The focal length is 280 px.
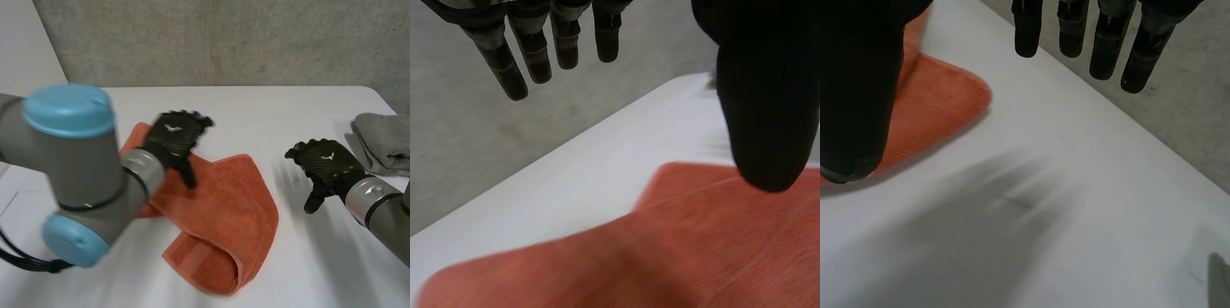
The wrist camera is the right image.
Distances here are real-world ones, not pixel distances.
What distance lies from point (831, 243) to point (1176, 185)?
48.4 cm

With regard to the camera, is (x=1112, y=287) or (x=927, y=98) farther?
(x=927, y=98)

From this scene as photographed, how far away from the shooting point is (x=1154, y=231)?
0.323 meters

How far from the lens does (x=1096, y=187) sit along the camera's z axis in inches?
13.06

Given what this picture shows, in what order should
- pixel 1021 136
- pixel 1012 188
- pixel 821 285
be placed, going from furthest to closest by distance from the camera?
pixel 1021 136 > pixel 1012 188 > pixel 821 285

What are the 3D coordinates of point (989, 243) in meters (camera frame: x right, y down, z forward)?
(-0.025, 0.064, 0.199)

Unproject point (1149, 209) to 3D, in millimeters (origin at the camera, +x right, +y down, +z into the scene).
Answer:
(157, 70, 358)

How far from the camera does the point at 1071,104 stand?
51.0 centimetres

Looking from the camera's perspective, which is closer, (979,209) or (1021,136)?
(979,209)

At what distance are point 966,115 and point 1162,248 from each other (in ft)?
0.839

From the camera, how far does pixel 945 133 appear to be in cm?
26.2

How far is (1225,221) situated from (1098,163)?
268mm

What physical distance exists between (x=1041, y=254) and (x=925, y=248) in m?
0.089

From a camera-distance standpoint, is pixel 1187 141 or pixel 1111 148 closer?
pixel 1111 148

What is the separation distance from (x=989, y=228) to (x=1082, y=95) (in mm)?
445

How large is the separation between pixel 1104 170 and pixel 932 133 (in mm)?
230

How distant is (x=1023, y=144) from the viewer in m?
0.324

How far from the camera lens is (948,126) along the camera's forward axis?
268 millimetres

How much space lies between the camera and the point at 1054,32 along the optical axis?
2.354 ft

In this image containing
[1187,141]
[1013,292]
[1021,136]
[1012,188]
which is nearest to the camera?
[1013,292]

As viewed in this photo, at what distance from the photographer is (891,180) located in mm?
197

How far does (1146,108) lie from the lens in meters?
0.648

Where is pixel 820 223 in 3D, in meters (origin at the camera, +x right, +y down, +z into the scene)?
(-0.115, 0.039, 0.152)
